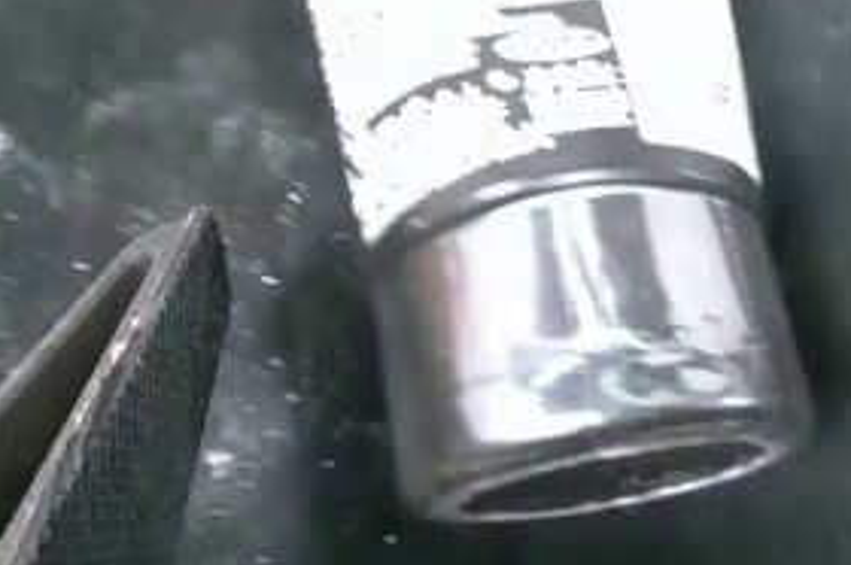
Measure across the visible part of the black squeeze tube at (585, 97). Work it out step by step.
Real span ≈ 4.9 cm
Opposite edges: (341, 141), (739, 71)
Span in the image = sqrt((739 - 341)^2 + (141 - 71)^2) = 404 px
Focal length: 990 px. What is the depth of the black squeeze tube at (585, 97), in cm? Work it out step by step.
Depth = focal length * real span / span in the image = 990 * 4.9 / 404 = 12.0 cm
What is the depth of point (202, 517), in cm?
13.7
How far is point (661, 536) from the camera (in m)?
0.139
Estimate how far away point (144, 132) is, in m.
0.149
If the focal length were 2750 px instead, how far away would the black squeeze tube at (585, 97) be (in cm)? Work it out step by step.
Depth = focal length * real span / span in the image = 2750 * 4.9 / 404 = 33.4 cm
